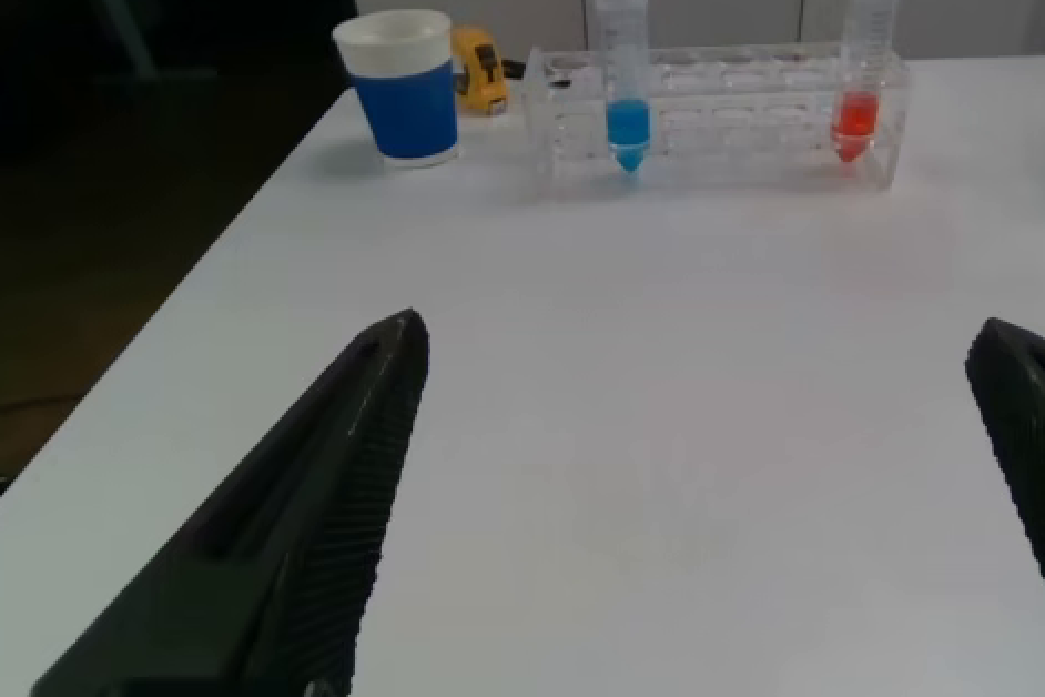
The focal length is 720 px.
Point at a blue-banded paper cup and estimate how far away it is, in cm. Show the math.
Position in the image: (393, 43)
Edge pixels: (390, 12), (401, 165)
Apparent span = √((401 - 390)² + (165 - 12)²) = 153 px
True span ≈ 10.6 cm
Distance = focal length × true span / apparent span = 720 × 10.6 / 153 = 49.9 cm
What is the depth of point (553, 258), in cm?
41.6
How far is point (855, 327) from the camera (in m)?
0.357
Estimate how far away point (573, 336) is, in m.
0.359
